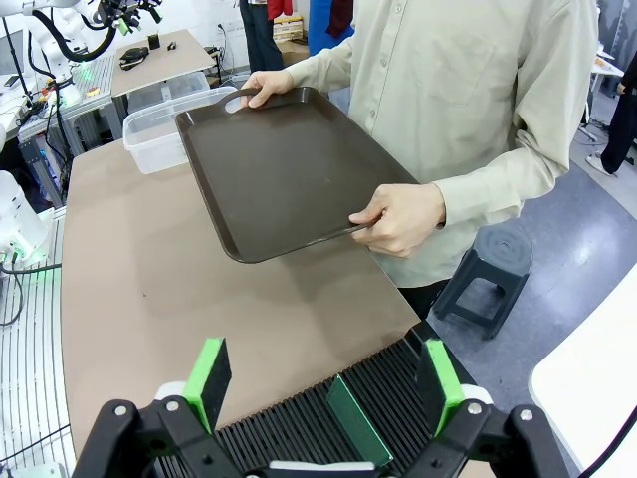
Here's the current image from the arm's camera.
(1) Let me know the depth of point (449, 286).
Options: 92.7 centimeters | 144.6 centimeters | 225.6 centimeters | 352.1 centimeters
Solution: 144.6 centimeters
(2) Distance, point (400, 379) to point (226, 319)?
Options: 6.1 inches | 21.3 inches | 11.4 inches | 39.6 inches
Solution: 11.4 inches
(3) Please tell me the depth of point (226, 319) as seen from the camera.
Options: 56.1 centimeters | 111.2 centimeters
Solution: 56.1 centimeters
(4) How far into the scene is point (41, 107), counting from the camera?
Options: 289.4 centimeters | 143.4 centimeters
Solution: 143.4 centimeters
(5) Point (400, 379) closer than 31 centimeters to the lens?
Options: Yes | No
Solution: No
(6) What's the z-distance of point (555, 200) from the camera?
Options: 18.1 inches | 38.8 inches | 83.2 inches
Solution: 83.2 inches
